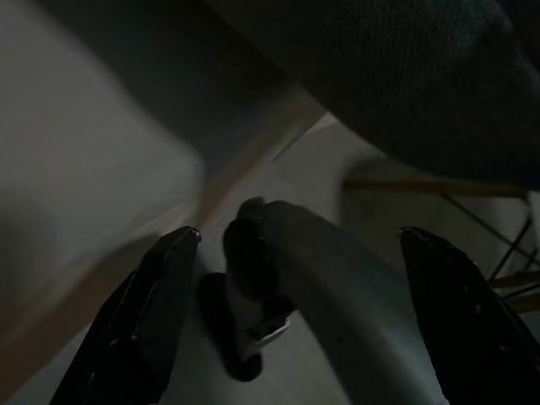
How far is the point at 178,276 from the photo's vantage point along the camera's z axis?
0.308 feet

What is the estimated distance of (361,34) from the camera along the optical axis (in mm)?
80

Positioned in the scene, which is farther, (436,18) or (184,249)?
(184,249)

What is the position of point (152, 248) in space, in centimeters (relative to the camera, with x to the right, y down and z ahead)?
(-3.4, 1.3, 9.5)

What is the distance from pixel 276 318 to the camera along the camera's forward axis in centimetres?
36.3

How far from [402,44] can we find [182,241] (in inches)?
2.99

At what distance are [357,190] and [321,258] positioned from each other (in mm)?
620

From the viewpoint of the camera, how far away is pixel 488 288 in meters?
0.08

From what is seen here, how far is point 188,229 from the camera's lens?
0.358 feet

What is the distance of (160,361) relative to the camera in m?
0.08

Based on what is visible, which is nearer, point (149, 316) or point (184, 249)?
point (149, 316)

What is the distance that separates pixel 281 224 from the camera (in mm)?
292

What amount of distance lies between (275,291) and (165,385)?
0.729ft

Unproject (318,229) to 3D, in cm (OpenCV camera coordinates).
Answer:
(3.6, 2.2, 27.6)

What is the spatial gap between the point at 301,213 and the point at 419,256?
0.660 feet

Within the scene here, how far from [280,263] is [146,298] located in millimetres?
215

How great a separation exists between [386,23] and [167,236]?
8.2cm

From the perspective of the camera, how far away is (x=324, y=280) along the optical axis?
0.764ft

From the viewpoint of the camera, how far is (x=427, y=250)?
9.6 centimetres

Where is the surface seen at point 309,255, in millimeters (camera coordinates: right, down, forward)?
(27, 40, 256)
